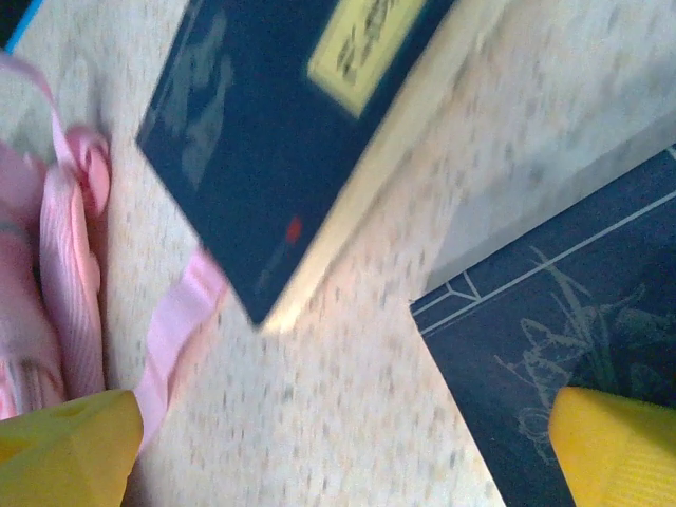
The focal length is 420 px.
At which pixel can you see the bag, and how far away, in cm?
(42, 264), 23.3 cm

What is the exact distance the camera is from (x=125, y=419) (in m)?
0.088

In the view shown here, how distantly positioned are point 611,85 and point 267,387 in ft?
0.478

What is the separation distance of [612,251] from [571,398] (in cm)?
3.2

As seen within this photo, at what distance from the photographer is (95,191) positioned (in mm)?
229

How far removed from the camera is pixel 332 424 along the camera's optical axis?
0.144 m

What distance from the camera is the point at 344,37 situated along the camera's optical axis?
12.2 cm

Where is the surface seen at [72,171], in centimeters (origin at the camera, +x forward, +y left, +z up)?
(22.3, 14.6, 4.7)

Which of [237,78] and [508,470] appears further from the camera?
[237,78]

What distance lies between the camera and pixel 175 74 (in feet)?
0.600

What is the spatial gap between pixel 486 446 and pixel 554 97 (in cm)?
8.9

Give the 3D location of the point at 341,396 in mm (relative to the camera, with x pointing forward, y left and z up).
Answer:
(142, -1, -48)

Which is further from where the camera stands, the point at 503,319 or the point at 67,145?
the point at 67,145

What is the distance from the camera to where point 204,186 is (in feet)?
0.549

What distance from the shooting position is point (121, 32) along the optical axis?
22.8 centimetres

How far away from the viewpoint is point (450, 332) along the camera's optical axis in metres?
0.107

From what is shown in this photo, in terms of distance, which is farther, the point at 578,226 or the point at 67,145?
the point at 67,145

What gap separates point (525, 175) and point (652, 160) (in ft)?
0.091
